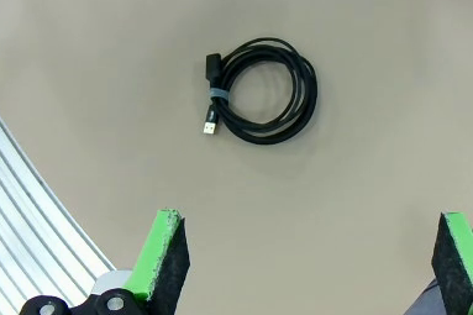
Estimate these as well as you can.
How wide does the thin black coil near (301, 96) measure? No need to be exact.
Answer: Maybe 0.12 meters.
